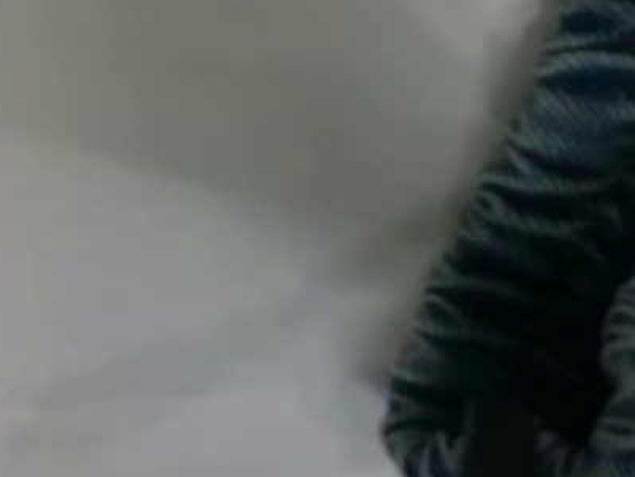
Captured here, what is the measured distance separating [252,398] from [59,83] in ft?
0.172

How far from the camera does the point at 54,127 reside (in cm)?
12.4

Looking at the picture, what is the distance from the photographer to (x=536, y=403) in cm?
13.7

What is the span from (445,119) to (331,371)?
41 mm

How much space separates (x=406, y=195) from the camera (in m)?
0.134

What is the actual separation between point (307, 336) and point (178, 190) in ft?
0.096

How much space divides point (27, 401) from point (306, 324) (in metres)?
0.040

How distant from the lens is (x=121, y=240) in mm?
131

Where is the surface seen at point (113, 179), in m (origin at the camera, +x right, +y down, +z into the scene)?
(-0.026, -0.008, 0.127)

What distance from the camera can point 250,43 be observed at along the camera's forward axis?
0.123m

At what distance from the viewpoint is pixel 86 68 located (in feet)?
0.399

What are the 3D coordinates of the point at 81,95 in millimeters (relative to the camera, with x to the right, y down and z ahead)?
(-29, -18, 123)

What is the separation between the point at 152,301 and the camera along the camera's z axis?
135mm

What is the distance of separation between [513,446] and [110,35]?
0.069 meters

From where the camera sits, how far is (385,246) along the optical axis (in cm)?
13.6

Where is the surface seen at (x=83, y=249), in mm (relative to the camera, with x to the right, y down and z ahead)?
(-31, 1, 132)

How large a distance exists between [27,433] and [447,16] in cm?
8.2

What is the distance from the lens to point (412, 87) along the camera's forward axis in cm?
12.8
